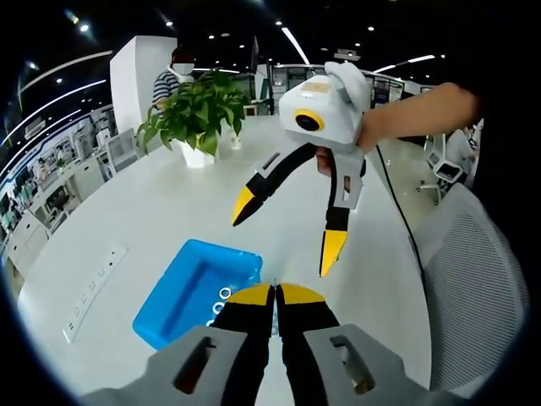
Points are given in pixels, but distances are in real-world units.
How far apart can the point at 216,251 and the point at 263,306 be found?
0.176 m

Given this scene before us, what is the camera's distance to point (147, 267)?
0.252 metres

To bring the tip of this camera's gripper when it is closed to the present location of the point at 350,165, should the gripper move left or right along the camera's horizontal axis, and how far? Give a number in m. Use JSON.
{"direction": "right", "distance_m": 0.073}

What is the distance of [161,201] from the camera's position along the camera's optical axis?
42.9 cm

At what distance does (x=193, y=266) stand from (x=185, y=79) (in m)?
1.448

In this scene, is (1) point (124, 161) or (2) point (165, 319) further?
(1) point (124, 161)

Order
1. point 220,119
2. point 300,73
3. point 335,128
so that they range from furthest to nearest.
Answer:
point 300,73
point 220,119
point 335,128

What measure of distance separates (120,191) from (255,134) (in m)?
0.750

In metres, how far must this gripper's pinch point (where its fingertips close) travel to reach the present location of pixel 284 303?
0.034

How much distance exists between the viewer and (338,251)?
154 millimetres

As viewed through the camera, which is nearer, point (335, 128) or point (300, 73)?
point (335, 128)

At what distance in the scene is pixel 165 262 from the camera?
0.267 m

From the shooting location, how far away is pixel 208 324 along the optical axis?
18.0 centimetres

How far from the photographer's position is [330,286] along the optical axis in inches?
9.10

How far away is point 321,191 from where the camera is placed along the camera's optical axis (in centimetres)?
43.5

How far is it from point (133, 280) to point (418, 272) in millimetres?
510

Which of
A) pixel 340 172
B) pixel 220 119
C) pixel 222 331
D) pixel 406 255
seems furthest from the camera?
pixel 220 119

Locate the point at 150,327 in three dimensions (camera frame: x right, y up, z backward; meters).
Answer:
(-0.160, -0.160, -0.145)

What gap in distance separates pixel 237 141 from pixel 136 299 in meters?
0.664

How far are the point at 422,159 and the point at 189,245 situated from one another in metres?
4.241

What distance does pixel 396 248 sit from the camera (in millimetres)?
272

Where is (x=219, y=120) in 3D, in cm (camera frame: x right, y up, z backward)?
(-17.1, 25.8, -49.6)

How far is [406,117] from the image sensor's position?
164 mm

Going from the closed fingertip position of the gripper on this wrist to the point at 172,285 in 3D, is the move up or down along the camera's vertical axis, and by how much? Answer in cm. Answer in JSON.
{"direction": "down", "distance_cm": 5.6}

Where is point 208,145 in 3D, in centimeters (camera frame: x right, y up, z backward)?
(-19.8, 17.3, -49.3)

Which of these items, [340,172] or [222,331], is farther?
[340,172]

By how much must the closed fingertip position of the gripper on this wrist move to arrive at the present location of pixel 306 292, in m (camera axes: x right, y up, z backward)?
(0.015, 0.008, 0.024)
